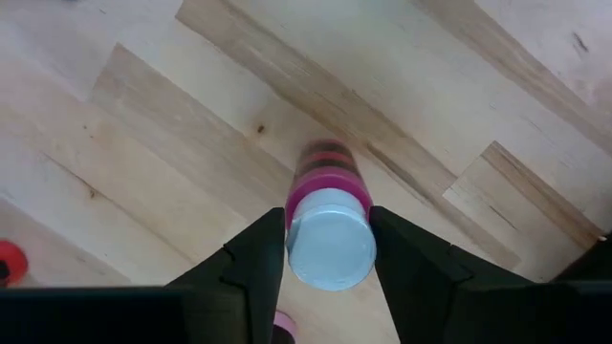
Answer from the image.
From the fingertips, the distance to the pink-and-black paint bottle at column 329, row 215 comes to 2.1 cm.
